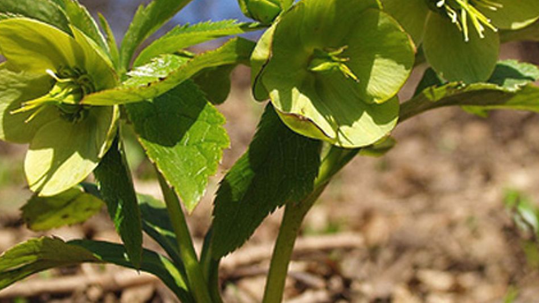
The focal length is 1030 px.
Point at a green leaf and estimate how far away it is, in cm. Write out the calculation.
Pixel: (170, 73)
Opposite edges: (81, 102), (253, 44)
Size in pixels = √((253 - 81)² + (102 - 44)²) = 182 px
True size ≈ 4.3 cm
Distance from the camera = focal length × true size / size in pixels = 1030 × 4.3 / 182 = 24.3 cm
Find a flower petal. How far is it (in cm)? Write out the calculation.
Pixel: (66, 152)
Opposite edges: (30, 185), (112, 109)
Size in pixels = √((112 - 30)² + (185 - 109)²) = 112 px
True size ≈ 2.8 cm
Distance from the camera = focal length × true size / size in pixels = 1030 × 2.8 / 112 = 25.8 cm
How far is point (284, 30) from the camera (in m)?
0.248
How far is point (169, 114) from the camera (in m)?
0.251
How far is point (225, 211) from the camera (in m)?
0.258
